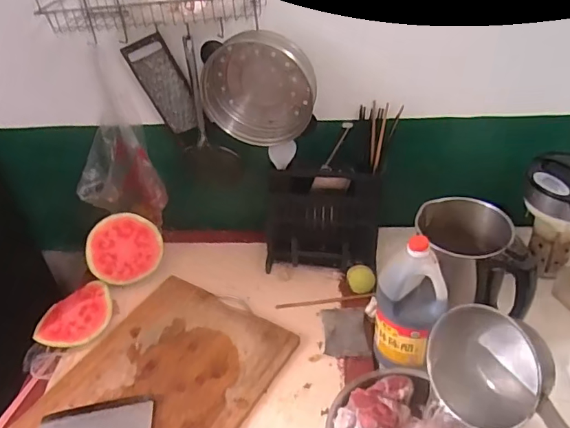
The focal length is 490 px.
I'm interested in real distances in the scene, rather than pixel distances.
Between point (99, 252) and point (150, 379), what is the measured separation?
326 mm

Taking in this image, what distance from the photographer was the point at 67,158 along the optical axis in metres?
1.209

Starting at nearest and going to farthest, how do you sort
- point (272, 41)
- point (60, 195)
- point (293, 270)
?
1. point (272, 41)
2. point (293, 270)
3. point (60, 195)

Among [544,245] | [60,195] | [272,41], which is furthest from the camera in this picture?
[60,195]

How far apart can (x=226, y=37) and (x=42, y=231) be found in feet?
2.640

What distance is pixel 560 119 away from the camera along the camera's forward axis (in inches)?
43.42

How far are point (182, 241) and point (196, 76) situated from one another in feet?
1.499

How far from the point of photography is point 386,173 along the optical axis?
1142 millimetres

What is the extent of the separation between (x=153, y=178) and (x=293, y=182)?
0.347m

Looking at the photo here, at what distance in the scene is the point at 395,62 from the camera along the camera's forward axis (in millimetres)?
1006

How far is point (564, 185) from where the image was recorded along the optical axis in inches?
35.91

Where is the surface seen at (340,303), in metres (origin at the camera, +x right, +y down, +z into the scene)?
(0.119, 0.193, 1.068)

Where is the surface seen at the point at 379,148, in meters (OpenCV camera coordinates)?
(0.200, -0.139, 1.055)

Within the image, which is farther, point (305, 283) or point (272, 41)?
point (305, 283)

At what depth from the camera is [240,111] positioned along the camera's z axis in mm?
1055

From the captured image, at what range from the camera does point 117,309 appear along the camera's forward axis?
3.666 ft

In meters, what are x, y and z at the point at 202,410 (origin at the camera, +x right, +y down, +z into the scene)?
(-0.152, 0.362, 0.892)

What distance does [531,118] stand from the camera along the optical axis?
1.104 metres

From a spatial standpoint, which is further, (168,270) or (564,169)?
(168,270)

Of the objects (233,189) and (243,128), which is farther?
(233,189)

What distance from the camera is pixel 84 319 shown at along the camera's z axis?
1023mm

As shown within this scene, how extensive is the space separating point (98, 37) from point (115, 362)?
66.2 centimetres

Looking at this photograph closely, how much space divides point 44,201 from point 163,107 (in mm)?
495
